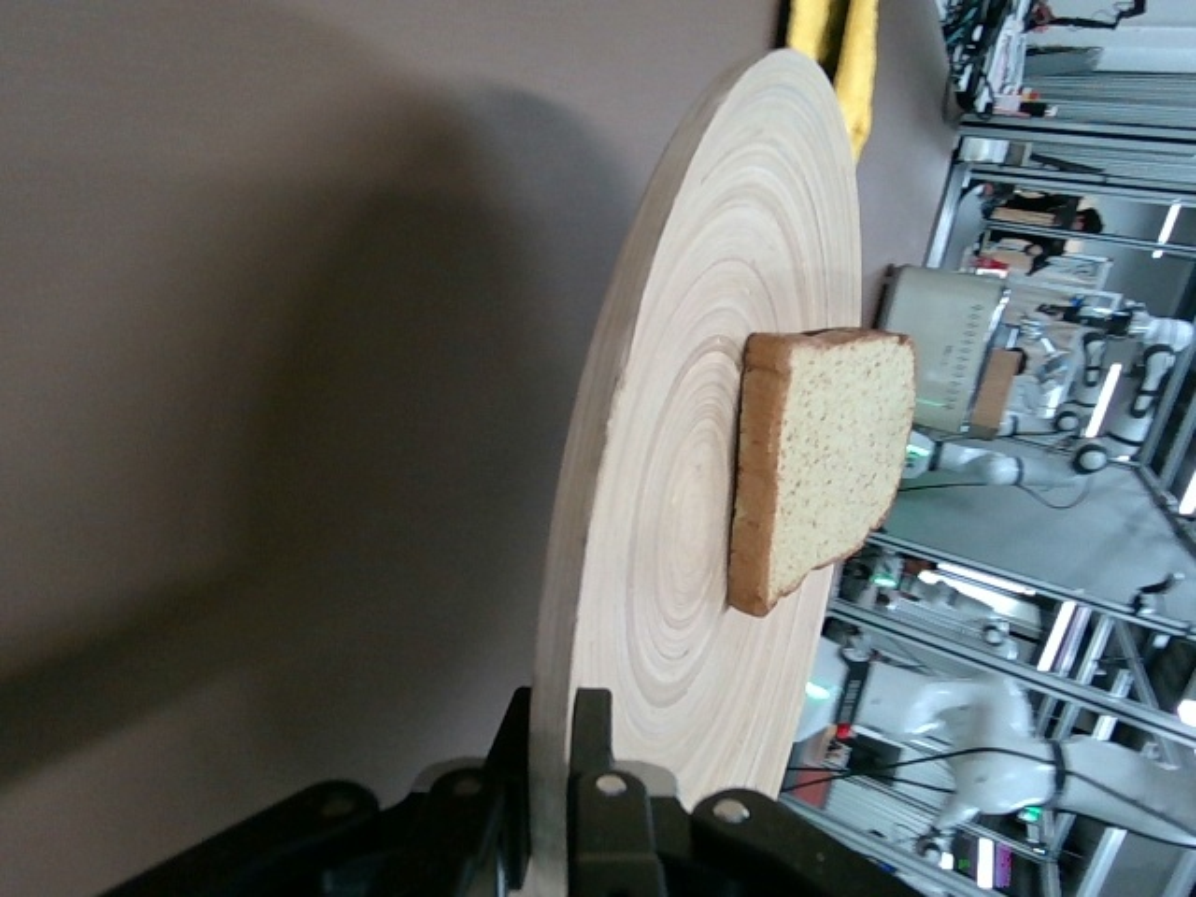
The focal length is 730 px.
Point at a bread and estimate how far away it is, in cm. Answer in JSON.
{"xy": [828, 397], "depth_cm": 29.5}
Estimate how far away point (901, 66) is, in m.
0.84
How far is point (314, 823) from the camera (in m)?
0.10
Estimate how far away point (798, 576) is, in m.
0.31
